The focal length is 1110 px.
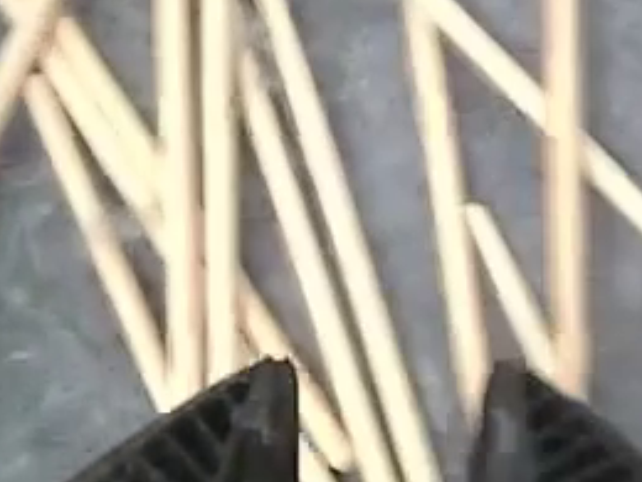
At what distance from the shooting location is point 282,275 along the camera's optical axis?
225mm

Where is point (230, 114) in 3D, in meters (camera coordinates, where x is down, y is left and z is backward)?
(-0.026, 0.018, -0.227)

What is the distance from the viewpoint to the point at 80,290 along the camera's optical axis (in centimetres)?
22.6

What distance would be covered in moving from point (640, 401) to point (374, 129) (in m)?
0.077

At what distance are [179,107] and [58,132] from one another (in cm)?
2.5

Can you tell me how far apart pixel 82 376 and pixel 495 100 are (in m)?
0.100

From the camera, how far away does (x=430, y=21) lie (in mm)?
227

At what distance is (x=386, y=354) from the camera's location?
21.9 centimetres

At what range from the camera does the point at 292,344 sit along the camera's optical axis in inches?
8.76

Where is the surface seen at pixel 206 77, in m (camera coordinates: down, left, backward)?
(-0.033, 0.023, -0.228)

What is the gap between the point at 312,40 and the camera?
23.1 cm

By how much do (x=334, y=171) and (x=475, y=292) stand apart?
3.7 cm

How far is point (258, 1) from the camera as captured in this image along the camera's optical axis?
9.15 inches

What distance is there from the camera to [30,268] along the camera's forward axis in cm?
22.7

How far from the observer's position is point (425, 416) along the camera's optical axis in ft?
0.723

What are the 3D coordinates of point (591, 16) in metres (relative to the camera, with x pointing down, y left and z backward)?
(-0.047, -0.057, -0.231)

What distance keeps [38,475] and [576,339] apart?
0.357 feet

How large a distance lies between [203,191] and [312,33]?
0.132ft
